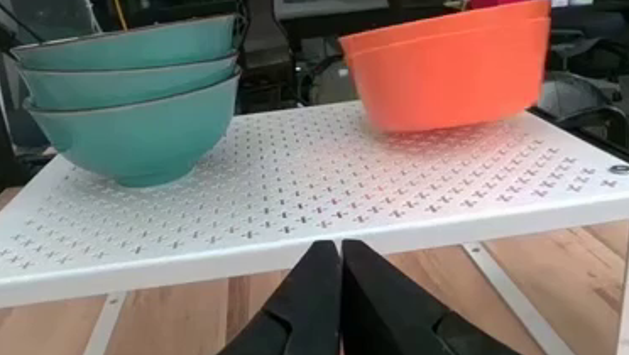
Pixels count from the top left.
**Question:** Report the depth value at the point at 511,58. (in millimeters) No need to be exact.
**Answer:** 281 mm

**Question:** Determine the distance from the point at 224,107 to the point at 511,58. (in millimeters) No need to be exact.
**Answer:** 153 mm

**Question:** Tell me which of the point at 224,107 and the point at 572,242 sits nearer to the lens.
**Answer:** the point at 224,107

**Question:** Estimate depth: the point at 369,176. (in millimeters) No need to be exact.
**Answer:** 296 mm

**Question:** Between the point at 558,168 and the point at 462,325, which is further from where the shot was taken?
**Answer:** the point at 558,168

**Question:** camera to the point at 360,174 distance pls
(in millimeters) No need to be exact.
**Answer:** 300 mm

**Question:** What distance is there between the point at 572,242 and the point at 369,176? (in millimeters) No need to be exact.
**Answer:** 277 mm

